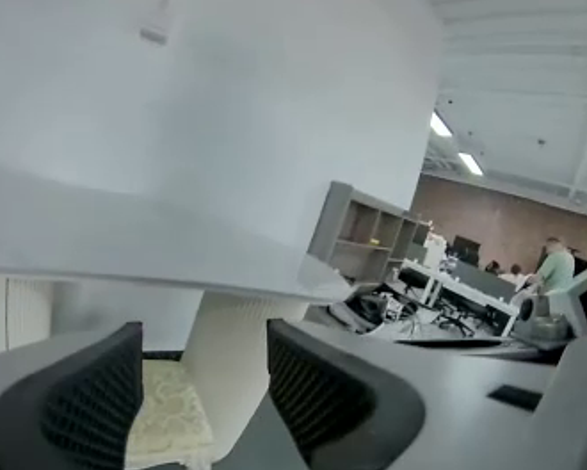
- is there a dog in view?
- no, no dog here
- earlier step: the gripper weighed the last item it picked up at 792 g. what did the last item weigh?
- 792 g
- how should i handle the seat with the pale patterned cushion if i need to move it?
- hold it by its solid frame rather than the cushion, and lift it instead of dragging it.
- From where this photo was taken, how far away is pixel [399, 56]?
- 148.3 cm
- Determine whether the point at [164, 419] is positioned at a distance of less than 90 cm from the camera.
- Yes
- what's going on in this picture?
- it's a tilted view of an office-like room from between two dark gripper fingers, with a white table edge and a patterned cushioned seat up close, and desks, shelves and a person in the background.
